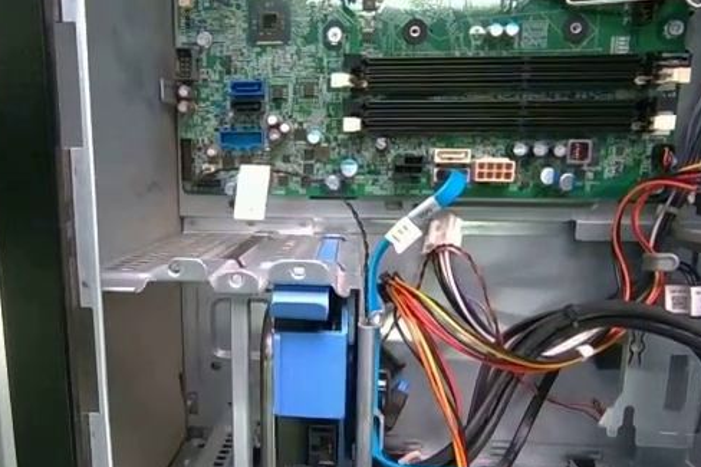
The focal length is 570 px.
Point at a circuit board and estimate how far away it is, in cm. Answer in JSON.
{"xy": [280, 9], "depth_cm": 28.7}
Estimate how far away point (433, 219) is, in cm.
30.2
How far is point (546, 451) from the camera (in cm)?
32.6
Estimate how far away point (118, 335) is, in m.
0.23
